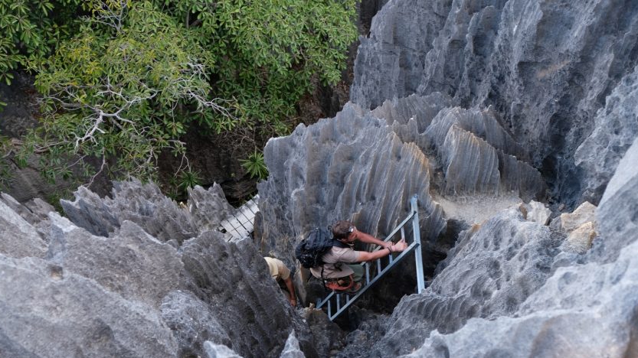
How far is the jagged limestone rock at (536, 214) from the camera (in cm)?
473.8
